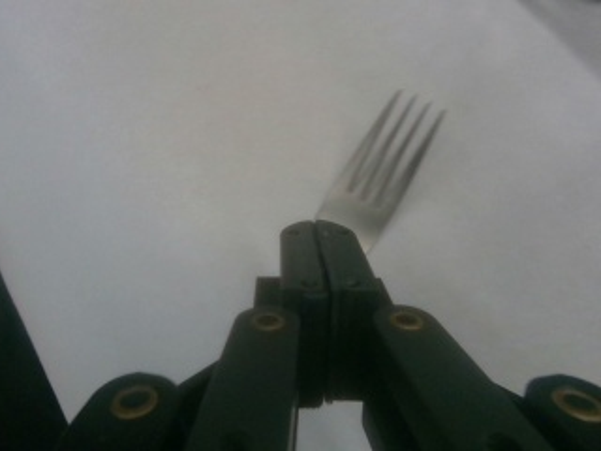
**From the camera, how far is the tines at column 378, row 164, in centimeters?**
Estimated at 16.2 cm.

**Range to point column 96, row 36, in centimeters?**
Estimated at 18.1 cm.

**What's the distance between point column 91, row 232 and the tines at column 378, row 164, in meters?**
Estimated: 0.116 m.

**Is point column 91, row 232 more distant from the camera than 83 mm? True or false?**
True

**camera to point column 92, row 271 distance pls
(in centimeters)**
Maybe 15.3 cm.

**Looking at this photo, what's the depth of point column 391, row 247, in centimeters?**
Roughly 15.3 cm.

